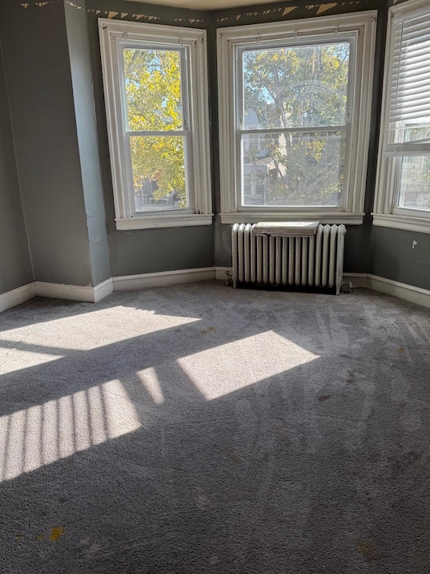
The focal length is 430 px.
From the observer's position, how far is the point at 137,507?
1.72 meters

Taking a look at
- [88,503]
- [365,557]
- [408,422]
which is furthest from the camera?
[408,422]

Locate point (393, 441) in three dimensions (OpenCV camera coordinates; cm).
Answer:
(85, 73, 205)

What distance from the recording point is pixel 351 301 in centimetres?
400

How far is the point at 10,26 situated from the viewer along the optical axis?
12.0ft

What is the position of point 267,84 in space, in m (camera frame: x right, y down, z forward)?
(0.51, -1.94, 4.17)

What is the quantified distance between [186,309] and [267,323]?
799mm

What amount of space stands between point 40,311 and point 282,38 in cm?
334

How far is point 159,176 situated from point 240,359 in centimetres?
228

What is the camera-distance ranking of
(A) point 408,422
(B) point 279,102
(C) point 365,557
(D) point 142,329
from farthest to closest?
1. (B) point 279,102
2. (D) point 142,329
3. (A) point 408,422
4. (C) point 365,557

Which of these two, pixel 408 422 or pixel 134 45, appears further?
pixel 134 45

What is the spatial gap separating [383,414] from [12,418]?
1.97 metres

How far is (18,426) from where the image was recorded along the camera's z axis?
7.41 feet

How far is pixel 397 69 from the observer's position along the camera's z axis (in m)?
3.69

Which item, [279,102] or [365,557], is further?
[279,102]

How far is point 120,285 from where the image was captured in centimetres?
450

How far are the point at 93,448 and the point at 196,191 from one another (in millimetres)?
3001

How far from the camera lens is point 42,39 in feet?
11.9

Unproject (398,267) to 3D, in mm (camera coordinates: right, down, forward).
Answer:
(1712, -183, 4036)

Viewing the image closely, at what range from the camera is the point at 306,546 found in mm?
1521

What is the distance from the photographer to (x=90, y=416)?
7.65 feet

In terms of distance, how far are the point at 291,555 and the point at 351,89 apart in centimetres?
384

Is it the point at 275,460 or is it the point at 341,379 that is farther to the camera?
the point at 341,379
